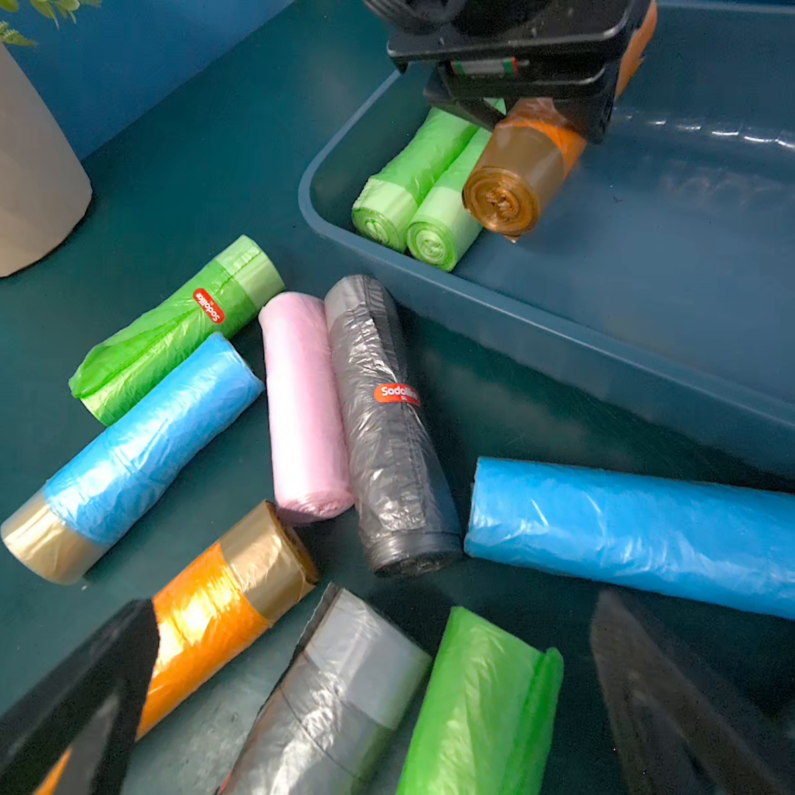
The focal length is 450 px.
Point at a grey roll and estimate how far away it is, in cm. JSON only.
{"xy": [411, 534], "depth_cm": 19.3}
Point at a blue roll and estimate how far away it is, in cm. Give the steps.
Position in the image: (85, 509)
Edge pixels: (104, 430), (163, 491)
Apparent span = √((163 − 104)² + (491 − 430)²) = 85 px
Physical span ≈ 4.7 cm
Distance = focal length × physical span / apparent span = 450 × 4.7 / 85 = 24.9 cm
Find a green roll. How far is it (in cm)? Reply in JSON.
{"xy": [486, 719], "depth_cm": 15.8}
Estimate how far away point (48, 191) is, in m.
0.43
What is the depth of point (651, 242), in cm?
28.6
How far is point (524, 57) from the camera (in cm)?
18.0
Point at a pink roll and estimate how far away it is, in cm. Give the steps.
Position in the image: (305, 423)
Edge pixels: (282, 293), (318, 520)
Apparent span = √((318 − 282)² + (520 − 293)²) = 230 px
Physical span ≈ 13.4 cm
Distance = focal length × physical span / apparent span = 450 × 13.4 / 230 = 26.2 cm
